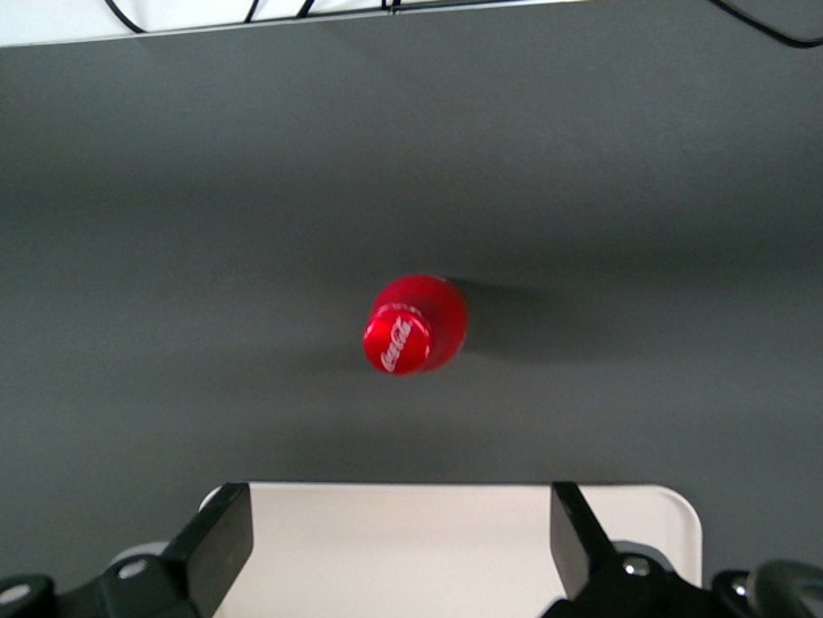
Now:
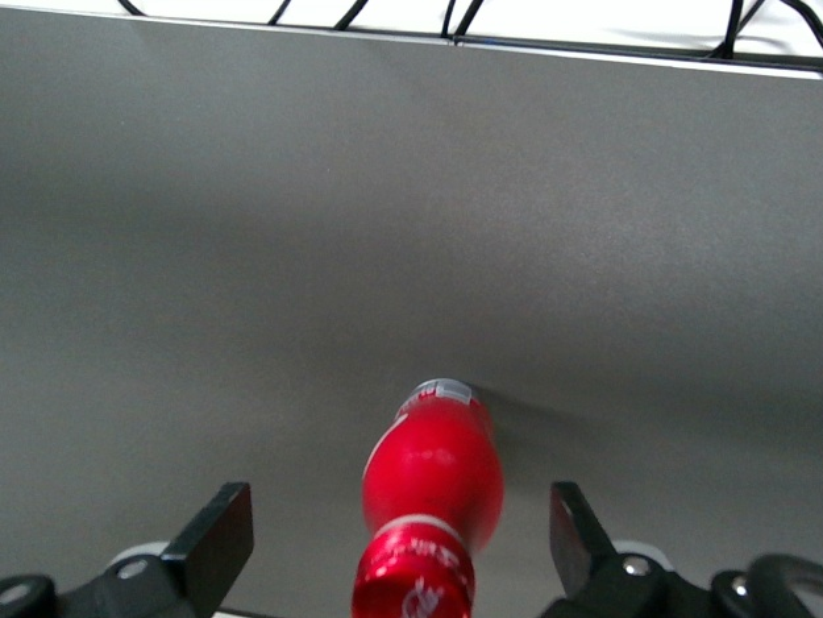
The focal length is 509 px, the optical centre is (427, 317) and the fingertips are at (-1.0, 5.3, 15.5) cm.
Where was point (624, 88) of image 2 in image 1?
[532, 26]
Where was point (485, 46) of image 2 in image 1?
[417, 11]
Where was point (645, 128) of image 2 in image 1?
[552, 54]
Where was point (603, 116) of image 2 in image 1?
[518, 50]
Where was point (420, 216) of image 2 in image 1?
[389, 154]
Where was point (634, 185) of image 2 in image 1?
[549, 101]
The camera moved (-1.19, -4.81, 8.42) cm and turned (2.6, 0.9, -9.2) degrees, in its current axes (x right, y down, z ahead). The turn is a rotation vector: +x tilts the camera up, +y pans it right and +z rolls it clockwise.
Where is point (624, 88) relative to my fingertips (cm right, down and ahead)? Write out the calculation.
Same point in image 1: (532, 26)
Lens distortion: small
Without the rotation = (532, 26) rotated by (-2.6, -0.9, 9.2) degrees = (563, 76)
Shift in x = 563 - 624 = -61 px
Pixels from centre = 563 - 427 = 136 px
Depth = (focal length × move right - pixels from centre × move ahead) / shift = (509 × (-1.19) - 136 × 8.42) / (-61) = (-605.71 - 1145.12) / (-61) = -1750.83 / (-61) = 28.7 cm
Right of the camera = (x - centre x) × depth / focal length = (624 - 427) × 28.7 / 509 = 11.1 cm
Down from the camera = (y - centre y) × depth / focal length = (88 - 317) × 28.7 / 509 = -12.9 cm
Offset = (right, down, depth) - fingertips = (11.1, -12.9, 28.7) - (-1.0, 5.3, 15.5) = (12.1, -18.2, 13.2) cm
Would the fingertips close on that exact spot? no
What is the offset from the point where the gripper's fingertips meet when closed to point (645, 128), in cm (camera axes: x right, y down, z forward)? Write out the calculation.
Same point in image 1: (552, 54)
Lens distortion: small
Without the rotation = (552, 54) rotated by (-2.6, -0.9, 9.2) degrees = (579, 105)
Shift in x = 579 - 645 = -66 px
Pixels from centre = 579 - 427 = 152 px
Depth = (focal length × move right - pixels from centre × move ahead) / shift = (509 × (-1.19) - 152 × 8.42) / (-66) = (-605.71 - 1279.84) / (-66) = -1885.55 / (-66) = 28.6 cm
Right of the camera ≈ 12.4 cm
Down from the camera ≈ -10.7 cm
Offset = (right, down, depth) - fingertips = (12.4, -10.7, 28.6) - (-1.0, 5.3, 15.5) = (13.4, -16.0, 13.1) cm
Would the fingertips close on that exact spot? no
